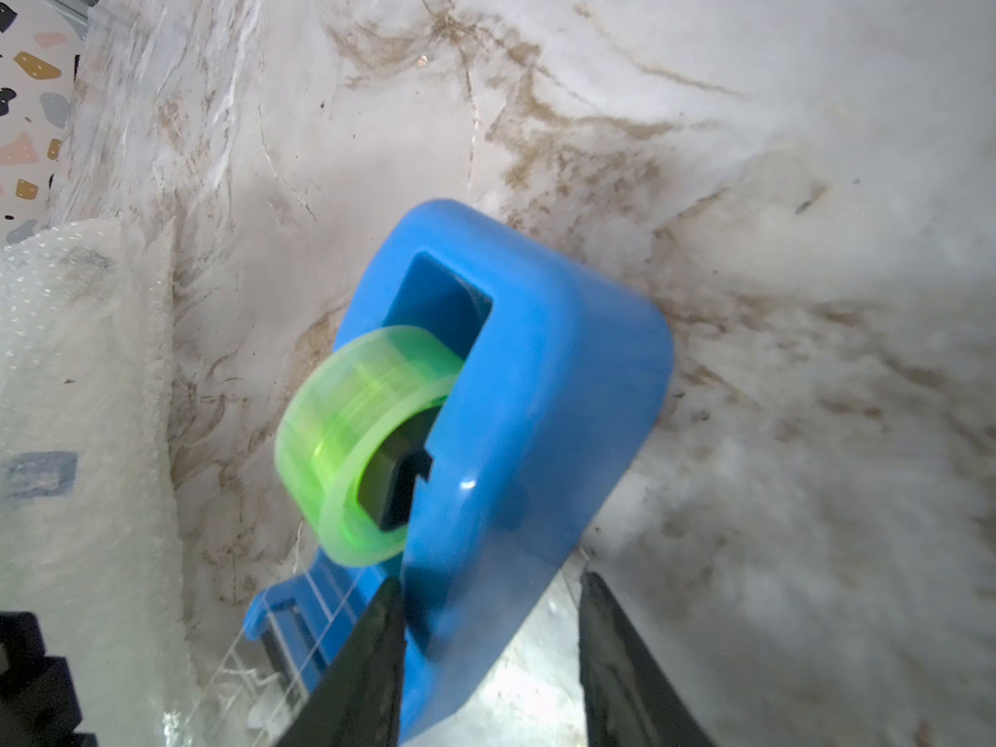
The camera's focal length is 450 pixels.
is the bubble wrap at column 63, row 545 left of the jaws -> yes
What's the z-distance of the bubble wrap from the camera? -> 20.1 cm
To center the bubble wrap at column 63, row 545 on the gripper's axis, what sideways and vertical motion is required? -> 19.4 cm left, then 7.8 cm down
